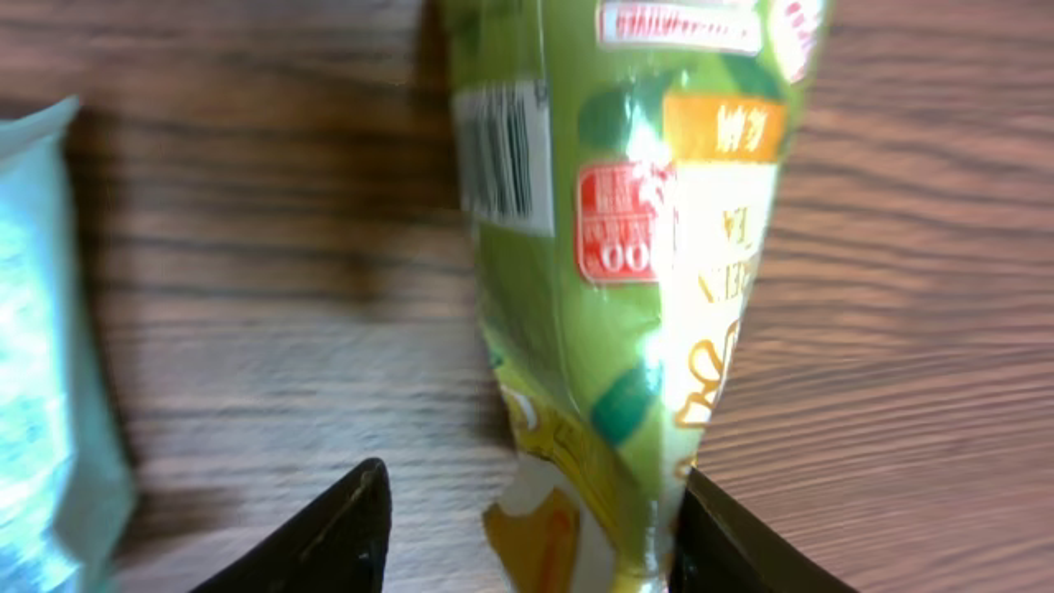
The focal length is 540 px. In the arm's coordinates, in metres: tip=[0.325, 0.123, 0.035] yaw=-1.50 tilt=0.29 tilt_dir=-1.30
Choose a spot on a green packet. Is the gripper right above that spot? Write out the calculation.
Green packet: pixel (628, 99)
Where the gripper would land: (473, 372)
Gap right in the image ≈ 0.011 m
Gap up in the image ≈ 0.065 m
Image right, in the arm's axes = (cos(yaw), sin(yaw)) = (cos(-1.50), sin(-1.50)) = (0.071, -0.997)
Image up, in the arm's axes = (-sin(yaw), cos(yaw)) = (0.997, 0.071)
Move = gap right × image right + gap up × image up = 0.011 × (0.071, -0.997) + 0.065 × (0.997, 0.071) = (0.066, -0.006) m
Goal = tip + move = (0.325, 0.123) + (0.066, -0.006) = (0.391, 0.117) m
Length of the move = √(0.066² + (-0.006)²) = 0.066 m
Lined up (within 0.02 m)? 0.066 ≥ 0.02, so no
